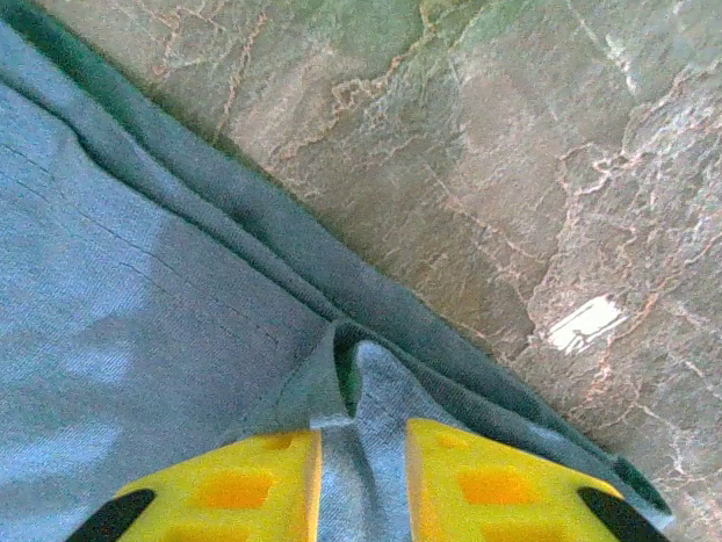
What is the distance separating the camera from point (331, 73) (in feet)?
0.297

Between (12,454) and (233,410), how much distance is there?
0.065 metres

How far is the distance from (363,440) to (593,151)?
0.262 ft

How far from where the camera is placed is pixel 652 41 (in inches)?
3.36

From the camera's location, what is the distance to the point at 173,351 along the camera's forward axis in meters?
0.108

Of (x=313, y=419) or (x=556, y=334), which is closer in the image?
(x=313, y=419)

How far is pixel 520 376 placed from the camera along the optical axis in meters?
0.109

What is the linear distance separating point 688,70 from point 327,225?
0.077 m

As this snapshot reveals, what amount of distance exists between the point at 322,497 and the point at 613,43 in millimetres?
116

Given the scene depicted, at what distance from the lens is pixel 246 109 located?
3.69 inches

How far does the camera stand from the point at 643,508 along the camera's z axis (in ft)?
0.341

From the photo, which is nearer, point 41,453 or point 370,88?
point 370,88

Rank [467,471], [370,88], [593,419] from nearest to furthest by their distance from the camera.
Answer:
[467,471], [370,88], [593,419]

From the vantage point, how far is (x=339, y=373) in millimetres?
97

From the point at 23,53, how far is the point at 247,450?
0.302 feet

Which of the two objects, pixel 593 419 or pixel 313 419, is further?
pixel 593 419

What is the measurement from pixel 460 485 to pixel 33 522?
135 millimetres

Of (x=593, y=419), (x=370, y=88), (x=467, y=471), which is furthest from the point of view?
(x=593, y=419)

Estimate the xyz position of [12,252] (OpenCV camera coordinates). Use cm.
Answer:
(-8.3, -0.4, 10.7)

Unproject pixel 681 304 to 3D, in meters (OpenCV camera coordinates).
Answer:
(0.072, 0.008, 0.101)

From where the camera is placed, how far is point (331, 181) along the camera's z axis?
97mm

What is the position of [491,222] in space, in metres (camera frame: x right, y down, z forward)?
(0.028, -0.011, 0.098)

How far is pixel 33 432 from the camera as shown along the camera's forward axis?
11.9cm
